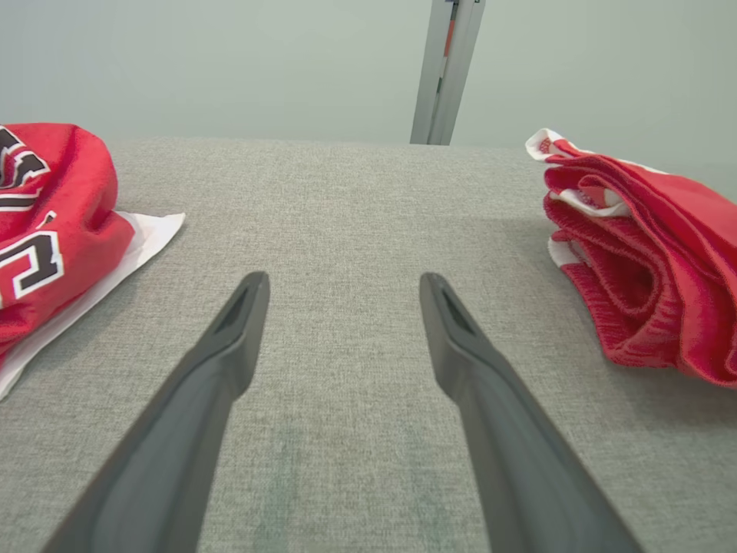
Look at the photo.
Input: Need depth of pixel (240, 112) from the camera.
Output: 59.7 centimetres
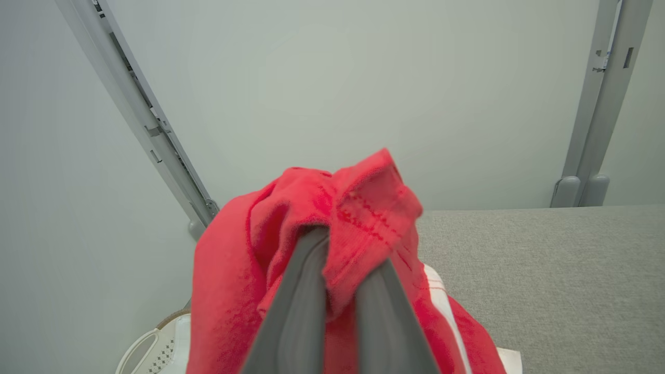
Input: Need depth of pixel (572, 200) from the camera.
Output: 54.6 centimetres
